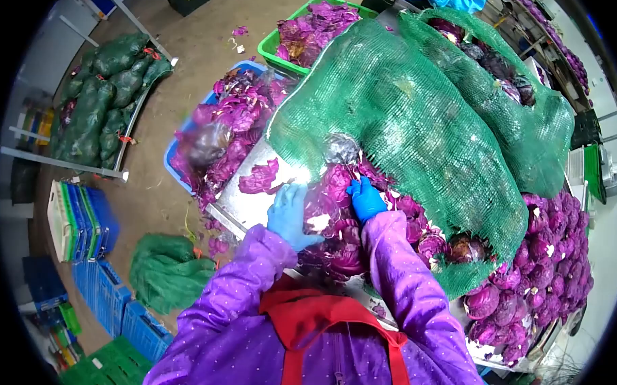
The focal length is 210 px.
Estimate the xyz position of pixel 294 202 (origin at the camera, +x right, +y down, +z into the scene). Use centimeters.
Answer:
(-2.6, 1.9, 39.5)

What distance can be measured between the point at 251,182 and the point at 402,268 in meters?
0.398

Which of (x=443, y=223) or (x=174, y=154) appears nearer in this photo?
(x=443, y=223)

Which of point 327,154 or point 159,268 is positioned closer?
point 327,154

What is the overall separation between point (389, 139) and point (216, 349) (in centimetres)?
49.1

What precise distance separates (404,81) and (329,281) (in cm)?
51.8

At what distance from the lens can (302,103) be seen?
461 millimetres

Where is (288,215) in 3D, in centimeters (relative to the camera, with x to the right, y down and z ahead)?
(-3.6, 4.3, 38.4)

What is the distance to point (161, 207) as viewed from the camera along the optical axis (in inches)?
48.88

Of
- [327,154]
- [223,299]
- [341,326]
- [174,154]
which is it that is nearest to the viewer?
[341,326]

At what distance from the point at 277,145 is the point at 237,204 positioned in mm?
183

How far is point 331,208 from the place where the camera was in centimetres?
43.1

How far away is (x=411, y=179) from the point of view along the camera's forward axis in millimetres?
451

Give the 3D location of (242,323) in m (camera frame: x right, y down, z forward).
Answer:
(-0.098, 0.191, 0.252)

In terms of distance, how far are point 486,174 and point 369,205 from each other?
29.4 centimetres

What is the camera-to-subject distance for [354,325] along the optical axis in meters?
0.258

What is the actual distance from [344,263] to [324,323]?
28.3cm

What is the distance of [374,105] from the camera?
446 mm

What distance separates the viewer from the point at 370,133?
461mm

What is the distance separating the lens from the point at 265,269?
332 millimetres

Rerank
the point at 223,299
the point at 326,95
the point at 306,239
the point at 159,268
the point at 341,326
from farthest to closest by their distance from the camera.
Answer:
the point at 159,268
the point at 326,95
the point at 306,239
the point at 223,299
the point at 341,326

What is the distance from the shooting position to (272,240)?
34.9 cm

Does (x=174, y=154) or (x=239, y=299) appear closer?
(x=239, y=299)
